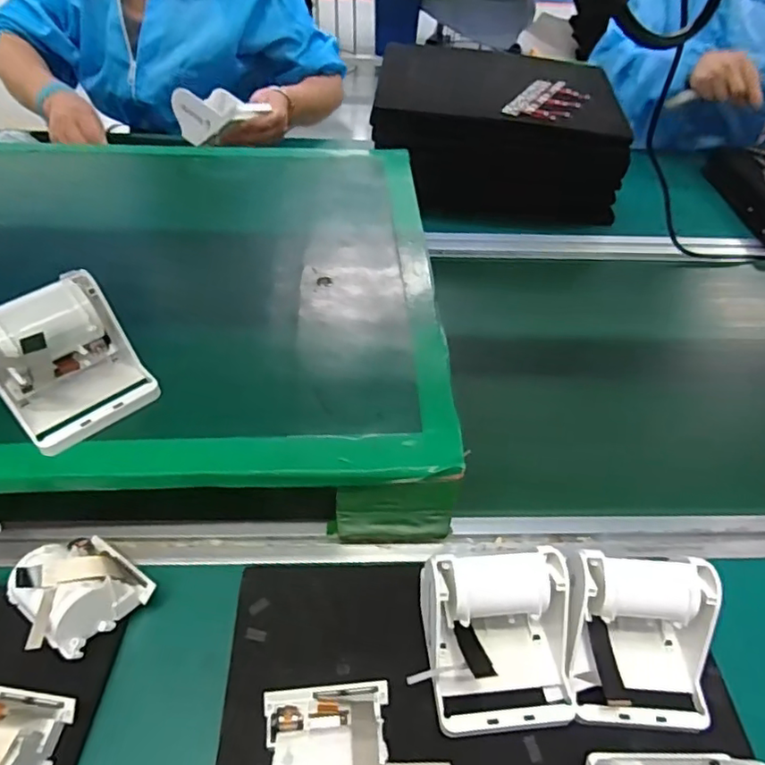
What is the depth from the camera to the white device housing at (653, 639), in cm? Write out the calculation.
Edges: (644, 558), (644, 728)
Actual span parallel to the image plane ≈ 11.4 cm
Apparent span = 728 - 558 = 170 px
Focal length ≈ 560 px
Depth = focal length * actual span / apparent span = 560 * 11.4 / 170 = 37.6 cm
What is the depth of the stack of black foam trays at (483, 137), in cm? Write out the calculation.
Edges: (370, 123), (630, 146)
Actual span parallel to the image plane ≈ 39.0 cm
Apparent span = sqrt((630 - 370)^2 + (146 - 123)^2) = 261 px
Depth = focal length * actual span / apparent span = 560 * 39.0 / 261 = 83.7 cm
